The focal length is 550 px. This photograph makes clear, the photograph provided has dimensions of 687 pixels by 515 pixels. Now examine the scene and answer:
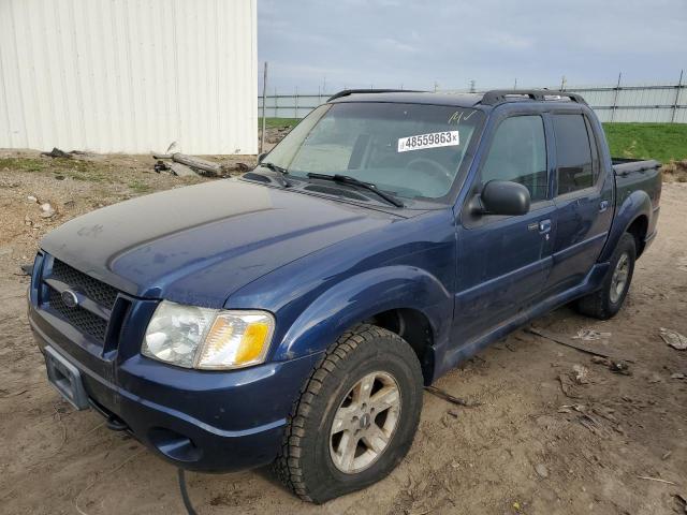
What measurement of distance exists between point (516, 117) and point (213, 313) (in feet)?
7.54

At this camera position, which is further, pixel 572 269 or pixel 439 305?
pixel 572 269

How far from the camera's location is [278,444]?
219 centimetres

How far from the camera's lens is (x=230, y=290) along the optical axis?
6.79 ft

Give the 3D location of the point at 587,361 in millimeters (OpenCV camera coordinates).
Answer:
(1823, 773, 4141)

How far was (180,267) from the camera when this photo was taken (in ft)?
7.23

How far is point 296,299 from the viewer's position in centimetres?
212

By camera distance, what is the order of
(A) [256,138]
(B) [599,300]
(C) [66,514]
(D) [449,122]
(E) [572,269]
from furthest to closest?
1. (A) [256,138]
2. (B) [599,300]
3. (E) [572,269]
4. (D) [449,122]
5. (C) [66,514]

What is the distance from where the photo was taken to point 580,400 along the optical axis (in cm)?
355

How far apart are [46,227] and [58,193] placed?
1.17 meters

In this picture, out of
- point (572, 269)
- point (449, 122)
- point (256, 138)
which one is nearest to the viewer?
point (449, 122)

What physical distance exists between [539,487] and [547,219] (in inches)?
63.1

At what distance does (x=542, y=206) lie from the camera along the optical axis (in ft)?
11.4

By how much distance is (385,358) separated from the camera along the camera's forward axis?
248 centimetres

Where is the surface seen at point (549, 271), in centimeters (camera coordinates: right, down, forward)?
(135, 10, 365)

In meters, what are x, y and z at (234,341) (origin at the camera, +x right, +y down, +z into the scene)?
(-0.40, 0.31, 2.04)

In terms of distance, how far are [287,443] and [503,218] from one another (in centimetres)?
173

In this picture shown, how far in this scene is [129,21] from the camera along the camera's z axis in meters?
11.1

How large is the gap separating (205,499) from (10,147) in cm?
995

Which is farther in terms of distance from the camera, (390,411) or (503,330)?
(503,330)

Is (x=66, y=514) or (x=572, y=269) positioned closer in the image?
(x=66, y=514)

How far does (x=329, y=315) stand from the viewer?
7.20 ft

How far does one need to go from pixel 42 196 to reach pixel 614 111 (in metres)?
28.4
